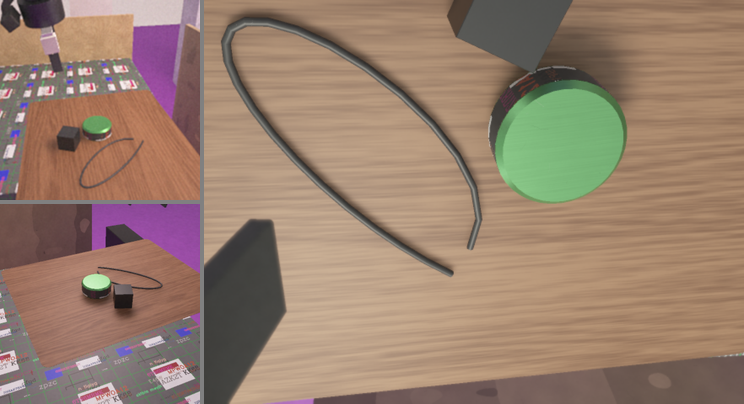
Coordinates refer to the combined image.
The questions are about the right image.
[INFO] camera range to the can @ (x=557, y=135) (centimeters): 34.7
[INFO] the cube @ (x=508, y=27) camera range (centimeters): 29.7
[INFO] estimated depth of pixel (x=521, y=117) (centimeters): 33.8
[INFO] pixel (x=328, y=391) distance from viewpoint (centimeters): 48.0
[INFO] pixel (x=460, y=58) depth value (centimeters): 35.1
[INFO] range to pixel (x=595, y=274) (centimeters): 45.6
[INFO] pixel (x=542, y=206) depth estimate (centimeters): 41.5
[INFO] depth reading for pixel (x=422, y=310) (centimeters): 44.9
